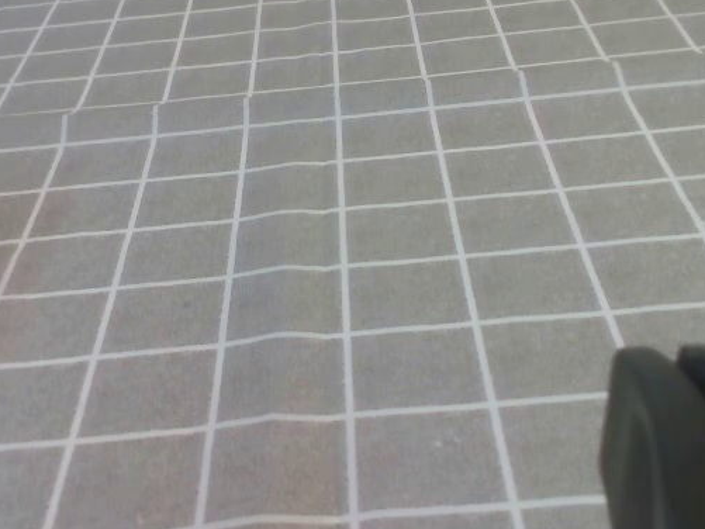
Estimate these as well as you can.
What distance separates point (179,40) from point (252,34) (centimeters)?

About 4.6 centimeters.

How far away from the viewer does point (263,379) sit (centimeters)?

About 30.5 centimeters.

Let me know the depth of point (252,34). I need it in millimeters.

About 529 millimeters.

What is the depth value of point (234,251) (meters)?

About 0.362 meters.

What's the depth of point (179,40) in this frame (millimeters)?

About 529 millimeters.

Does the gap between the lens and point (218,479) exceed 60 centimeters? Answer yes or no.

No.

